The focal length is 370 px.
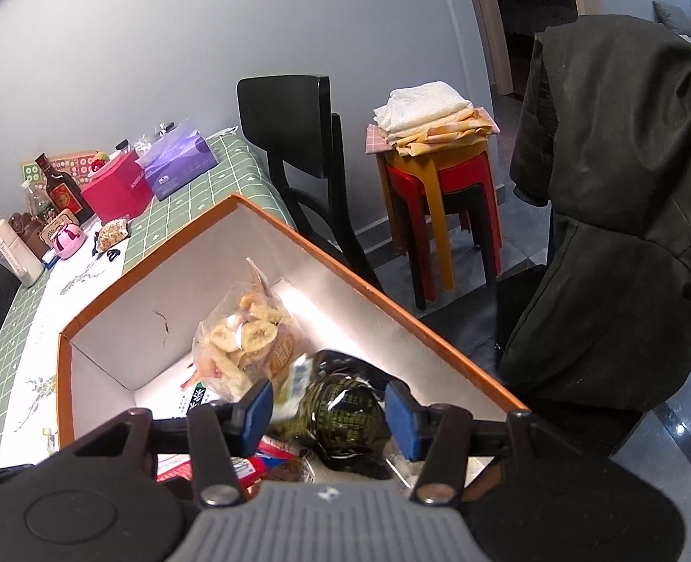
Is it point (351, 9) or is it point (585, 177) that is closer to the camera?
point (585, 177)

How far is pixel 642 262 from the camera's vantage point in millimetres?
315

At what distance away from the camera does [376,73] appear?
1003mm

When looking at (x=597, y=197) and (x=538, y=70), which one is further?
(x=538, y=70)

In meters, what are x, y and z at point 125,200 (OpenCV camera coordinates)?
(-0.462, -0.177, 0.665)

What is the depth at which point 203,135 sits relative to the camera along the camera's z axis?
3.027 ft

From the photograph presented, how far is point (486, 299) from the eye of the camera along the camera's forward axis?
1158mm

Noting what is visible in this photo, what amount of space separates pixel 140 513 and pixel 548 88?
0.613 metres

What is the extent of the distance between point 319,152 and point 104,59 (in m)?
0.713

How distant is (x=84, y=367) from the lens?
261 millimetres

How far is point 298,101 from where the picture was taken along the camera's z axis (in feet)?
1.809

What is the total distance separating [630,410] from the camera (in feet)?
1.318

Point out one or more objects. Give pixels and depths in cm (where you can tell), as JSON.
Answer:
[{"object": "crumpled dark green packet", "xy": [345, 412]}, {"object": "dark jacket", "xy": [629, 216], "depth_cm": 30.5}, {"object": "black chair", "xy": [296, 132], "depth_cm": 60.1}]

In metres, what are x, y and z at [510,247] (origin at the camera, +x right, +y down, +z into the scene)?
(0.625, -0.134, 1.296)

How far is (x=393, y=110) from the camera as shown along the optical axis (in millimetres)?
857

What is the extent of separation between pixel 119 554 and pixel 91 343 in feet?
1.047

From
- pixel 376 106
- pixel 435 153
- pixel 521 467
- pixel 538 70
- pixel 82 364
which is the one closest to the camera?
pixel 521 467

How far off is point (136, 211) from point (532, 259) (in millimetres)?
1251
